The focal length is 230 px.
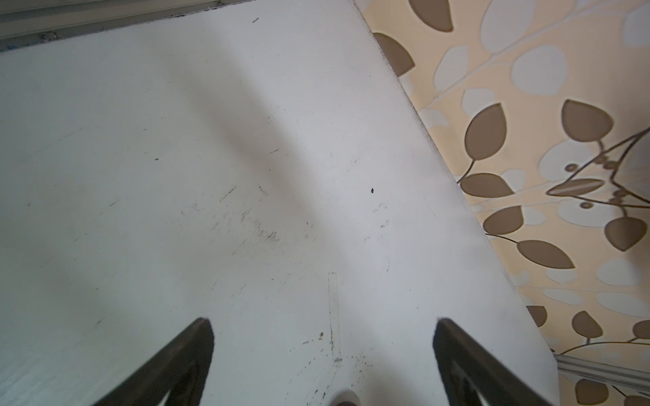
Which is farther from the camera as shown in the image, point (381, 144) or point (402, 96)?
point (402, 96)

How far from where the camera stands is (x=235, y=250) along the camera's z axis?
0.202 metres

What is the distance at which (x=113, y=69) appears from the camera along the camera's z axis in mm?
177

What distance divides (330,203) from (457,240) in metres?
0.337

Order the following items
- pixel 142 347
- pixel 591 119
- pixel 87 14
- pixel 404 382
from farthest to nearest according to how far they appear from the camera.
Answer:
pixel 591 119
pixel 404 382
pixel 87 14
pixel 142 347

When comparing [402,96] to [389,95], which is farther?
[402,96]

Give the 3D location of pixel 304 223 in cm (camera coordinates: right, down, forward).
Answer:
(-2.2, 2.1, 25.2)

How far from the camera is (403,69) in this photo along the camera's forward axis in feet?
1.563

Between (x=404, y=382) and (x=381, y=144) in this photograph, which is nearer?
(x=404, y=382)

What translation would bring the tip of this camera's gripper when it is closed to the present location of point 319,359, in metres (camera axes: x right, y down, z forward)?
(-0.004, 0.097, 0.134)

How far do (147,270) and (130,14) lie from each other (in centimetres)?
20.6

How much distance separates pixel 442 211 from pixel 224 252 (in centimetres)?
41.5

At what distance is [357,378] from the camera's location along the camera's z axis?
0.821 feet

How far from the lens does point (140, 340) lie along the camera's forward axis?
0.154 metres

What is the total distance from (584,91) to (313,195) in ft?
1.517

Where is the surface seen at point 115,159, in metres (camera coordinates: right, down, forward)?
(-0.153, -0.030, 0.166)

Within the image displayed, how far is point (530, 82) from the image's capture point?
0.386 meters

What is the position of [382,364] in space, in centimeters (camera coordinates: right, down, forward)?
(7.0, 18.3, 27.5)

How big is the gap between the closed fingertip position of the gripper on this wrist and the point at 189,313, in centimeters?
13.2

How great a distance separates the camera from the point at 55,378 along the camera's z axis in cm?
12.9

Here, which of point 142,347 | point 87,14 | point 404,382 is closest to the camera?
point 142,347

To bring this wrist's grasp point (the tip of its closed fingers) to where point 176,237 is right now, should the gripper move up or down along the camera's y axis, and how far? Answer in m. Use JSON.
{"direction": "up", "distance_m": 0.025}

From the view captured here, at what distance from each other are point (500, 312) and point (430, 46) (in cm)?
55.7

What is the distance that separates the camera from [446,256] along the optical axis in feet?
1.399

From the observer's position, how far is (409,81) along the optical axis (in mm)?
483

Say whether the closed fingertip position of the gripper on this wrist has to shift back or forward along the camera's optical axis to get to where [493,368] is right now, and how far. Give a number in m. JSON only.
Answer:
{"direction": "back", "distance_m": 0.026}

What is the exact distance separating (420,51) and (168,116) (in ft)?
1.496
